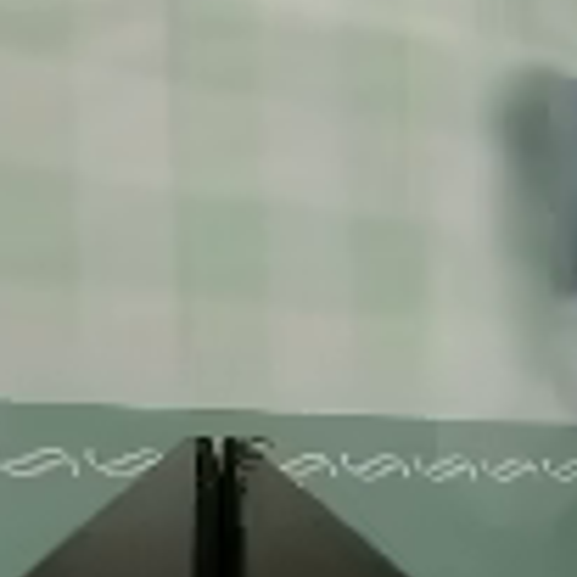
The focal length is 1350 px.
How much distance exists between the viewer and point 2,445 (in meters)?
0.409

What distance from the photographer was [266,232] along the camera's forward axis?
1.606ft

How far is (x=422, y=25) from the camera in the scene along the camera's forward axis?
22.15 inches

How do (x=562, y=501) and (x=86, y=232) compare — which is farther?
(x=562, y=501)

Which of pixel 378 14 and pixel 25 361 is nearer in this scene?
pixel 25 361

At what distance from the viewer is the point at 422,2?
0.566 m

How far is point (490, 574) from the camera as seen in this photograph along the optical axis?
51.9 centimetres

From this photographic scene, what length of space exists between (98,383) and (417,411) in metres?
0.137

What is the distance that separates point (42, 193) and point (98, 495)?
0.100 metres

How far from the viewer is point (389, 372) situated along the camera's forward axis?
0.510 m

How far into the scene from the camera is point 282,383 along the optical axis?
47.9cm

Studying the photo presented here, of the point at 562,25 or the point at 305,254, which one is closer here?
the point at 305,254

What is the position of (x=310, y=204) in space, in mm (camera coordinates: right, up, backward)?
(8, 31, -505)

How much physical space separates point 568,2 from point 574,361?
171 mm

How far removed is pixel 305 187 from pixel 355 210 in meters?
0.024

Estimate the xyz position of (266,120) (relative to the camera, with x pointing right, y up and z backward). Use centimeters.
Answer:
(-0.8, 6.3, -50.1)

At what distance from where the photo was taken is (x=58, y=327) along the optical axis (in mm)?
430

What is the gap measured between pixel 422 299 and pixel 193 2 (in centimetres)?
14.4

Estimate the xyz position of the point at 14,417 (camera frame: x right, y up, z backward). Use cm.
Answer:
(-8.5, -4.0, -41.4)

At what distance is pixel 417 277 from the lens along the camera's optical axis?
1.738 feet

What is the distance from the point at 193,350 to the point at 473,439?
0.430 feet
